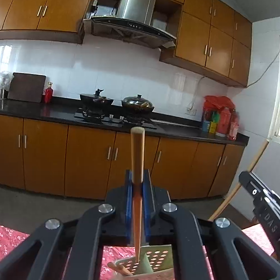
**Estimate how far from the lens the pale green perforated holder at [143, 277] is.**
About 0.22 metres from the camera.

**Estimate how far from the lens the spot at [20, 63] is.**
About 1.37 metres from the camera.

**Estimate how far from the lens the spot at [75, 24] is.**
About 1.13 metres from the camera.

**Estimate how far from the lens the wooden chopstick at [137, 163] is.**
About 0.10 metres from the camera.

